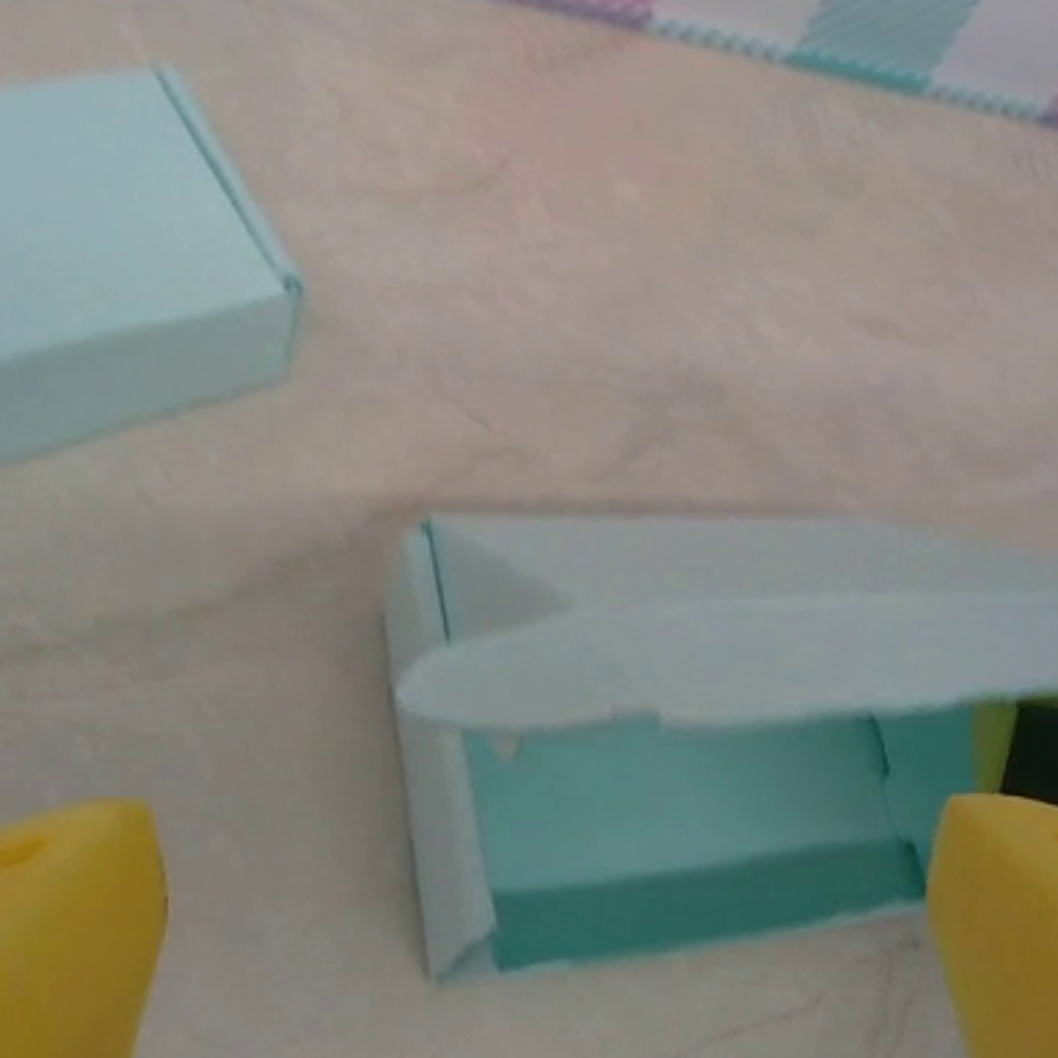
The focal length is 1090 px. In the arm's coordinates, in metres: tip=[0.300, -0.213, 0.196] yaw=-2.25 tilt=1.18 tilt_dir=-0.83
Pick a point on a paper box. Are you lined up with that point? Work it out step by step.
Paper box: pixel (676, 814)
Going straight down, the gripper lands: below the picture
Gap right in the picture ≈ 0.100 m
Gap up in the picture ≈ 0.080 m
Picture right, in the arm's axes = (cos(yaw), sin(yaw)) = (cos(-2.25), sin(-2.25)) = (-0.628, -0.778)
Picture up, in the arm's axes = (-sin(yaw), cos(yaw)) = (0.778, -0.628)
Move = gap right × picture right + gap up × picture up = 0.100 × (-0.628, -0.778) + 0.080 × (0.778, -0.628) = (-0.001, -0.128) m
New position = tip + move = (0.300, -0.213) + (-0.001, -0.128) = (0.299, -0.341) m
Distance to move = √((-0.001)² + (-0.128)²) = 0.128 m
Lined up (within 0.02 m)? 0.128 ≥ 0.02, so no
